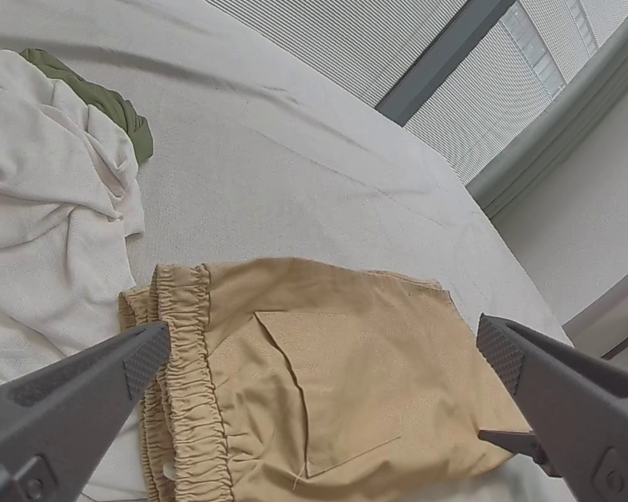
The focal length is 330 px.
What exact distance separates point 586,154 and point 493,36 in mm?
995

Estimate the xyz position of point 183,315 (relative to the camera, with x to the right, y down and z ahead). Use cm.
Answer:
(-7.0, 3.7, 17.7)

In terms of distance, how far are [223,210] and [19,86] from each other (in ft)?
0.737

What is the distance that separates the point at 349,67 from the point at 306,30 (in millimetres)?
253

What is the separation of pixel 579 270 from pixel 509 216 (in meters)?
0.530

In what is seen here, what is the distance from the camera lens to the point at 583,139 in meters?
1.517

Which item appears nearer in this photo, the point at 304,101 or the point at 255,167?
the point at 255,167

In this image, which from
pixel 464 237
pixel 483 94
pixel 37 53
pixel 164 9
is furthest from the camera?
pixel 483 94

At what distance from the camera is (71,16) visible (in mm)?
309

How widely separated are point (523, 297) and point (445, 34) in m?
1.094

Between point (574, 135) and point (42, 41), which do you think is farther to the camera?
point (574, 135)

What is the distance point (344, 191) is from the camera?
539 millimetres

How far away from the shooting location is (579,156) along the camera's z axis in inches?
60.85

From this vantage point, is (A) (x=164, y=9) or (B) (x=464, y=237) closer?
(A) (x=164, y=9)

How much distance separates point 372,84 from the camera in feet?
4.261

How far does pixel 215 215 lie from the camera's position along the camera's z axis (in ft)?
1.066

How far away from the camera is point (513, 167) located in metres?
1.586

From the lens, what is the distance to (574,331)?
5.842ft

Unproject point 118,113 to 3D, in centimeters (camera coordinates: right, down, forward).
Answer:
(-18.1, -11.6, 25.4)

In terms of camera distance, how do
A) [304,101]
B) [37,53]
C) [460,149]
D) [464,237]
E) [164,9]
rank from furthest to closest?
1. [460,149]
2. [464,237]
3. [304,101]
4. [164,9]
5. [37,53]

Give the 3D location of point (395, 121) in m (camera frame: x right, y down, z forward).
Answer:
(0.365, -0.555, 1.343)

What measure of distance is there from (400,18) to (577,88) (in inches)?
41.76

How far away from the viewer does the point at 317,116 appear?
0.687 metres
